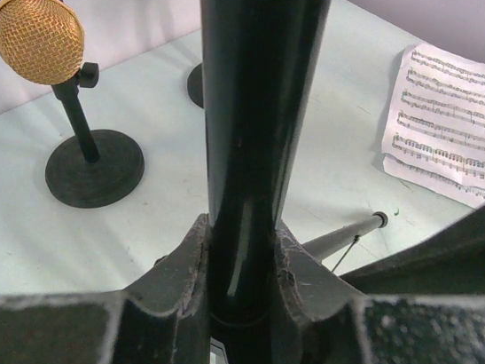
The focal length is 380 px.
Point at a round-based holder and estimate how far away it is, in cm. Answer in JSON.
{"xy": [89, 185], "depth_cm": 43.1}
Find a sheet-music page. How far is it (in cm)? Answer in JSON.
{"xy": [465, 136], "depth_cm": 54.2}
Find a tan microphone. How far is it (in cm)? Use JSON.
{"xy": [35, 25], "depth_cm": 20.7}
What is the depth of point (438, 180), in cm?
48.7
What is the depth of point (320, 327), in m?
0.043
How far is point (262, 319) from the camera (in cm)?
12.0
